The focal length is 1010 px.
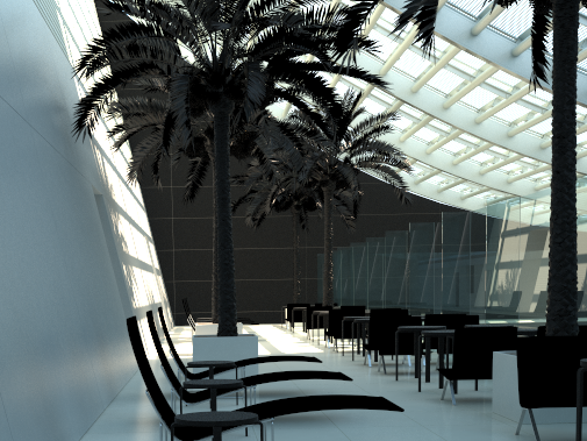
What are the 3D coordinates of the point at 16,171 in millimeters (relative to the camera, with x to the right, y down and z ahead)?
(-2590, -456, 9599)

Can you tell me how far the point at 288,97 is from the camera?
16.9 meters

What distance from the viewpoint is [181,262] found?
4032 centimetres

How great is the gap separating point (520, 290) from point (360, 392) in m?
3.80

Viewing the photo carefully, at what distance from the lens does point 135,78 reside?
16.5m

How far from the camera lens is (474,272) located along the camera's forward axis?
18.2m

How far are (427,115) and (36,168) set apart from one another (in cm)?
2190

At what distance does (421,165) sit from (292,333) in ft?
31.6

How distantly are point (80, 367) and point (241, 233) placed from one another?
99.3 ft

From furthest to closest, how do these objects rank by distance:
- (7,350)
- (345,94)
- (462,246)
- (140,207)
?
(140,207) → (345,94) → (462,246) → (7,350)

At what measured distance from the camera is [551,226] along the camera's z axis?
34.7 feet

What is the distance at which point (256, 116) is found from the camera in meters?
18.4

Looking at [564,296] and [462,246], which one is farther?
[462,246]

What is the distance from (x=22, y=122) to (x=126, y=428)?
11.4 ft

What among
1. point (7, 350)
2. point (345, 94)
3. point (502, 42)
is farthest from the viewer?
point (345, 94)

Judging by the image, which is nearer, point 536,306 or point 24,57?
point 24,57

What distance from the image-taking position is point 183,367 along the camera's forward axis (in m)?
12.9

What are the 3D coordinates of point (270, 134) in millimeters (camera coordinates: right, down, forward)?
(-494, -1712, 21488)

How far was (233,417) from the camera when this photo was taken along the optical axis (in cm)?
653

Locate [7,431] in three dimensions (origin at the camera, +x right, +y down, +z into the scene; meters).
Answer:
(-1.82, 1.32, 6.24)

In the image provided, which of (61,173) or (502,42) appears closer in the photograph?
(61,173)

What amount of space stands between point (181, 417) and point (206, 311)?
3391 cm

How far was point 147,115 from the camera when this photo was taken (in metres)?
20.7
